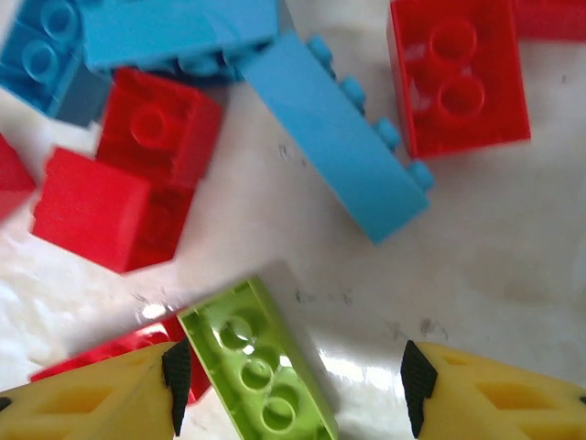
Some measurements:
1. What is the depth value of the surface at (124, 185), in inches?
The camera is 4.5 in from the surface at (124, 185).
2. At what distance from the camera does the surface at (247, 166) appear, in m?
Maybe 0.137 m.
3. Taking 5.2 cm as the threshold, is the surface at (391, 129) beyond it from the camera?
Yes
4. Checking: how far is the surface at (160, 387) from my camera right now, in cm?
Close to 7.6 cm.
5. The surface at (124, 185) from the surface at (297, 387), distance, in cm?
Somewhere around 9.1 cm.
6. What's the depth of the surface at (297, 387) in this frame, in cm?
About 12.9 cm.
